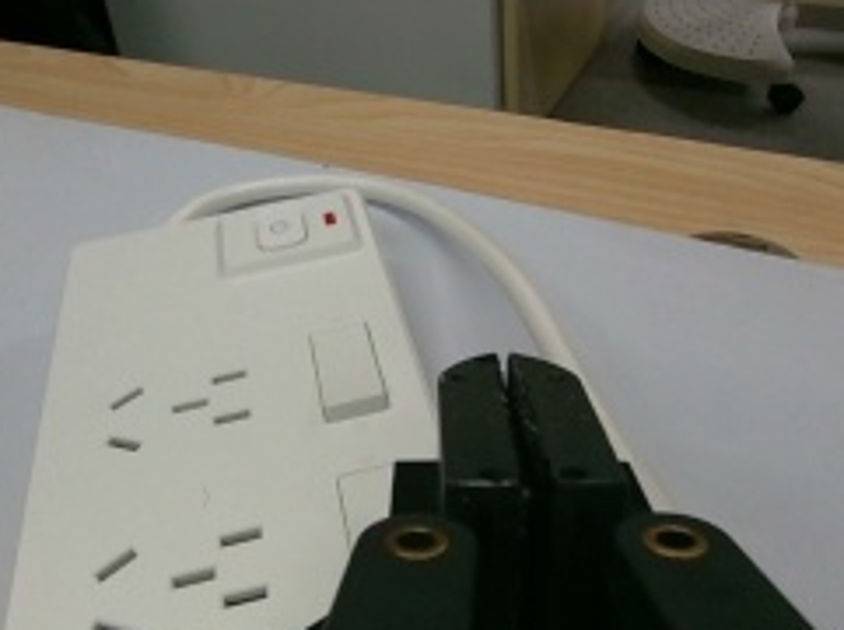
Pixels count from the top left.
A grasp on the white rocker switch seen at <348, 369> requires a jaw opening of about 0.012m.
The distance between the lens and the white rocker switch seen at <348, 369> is 0.168m.
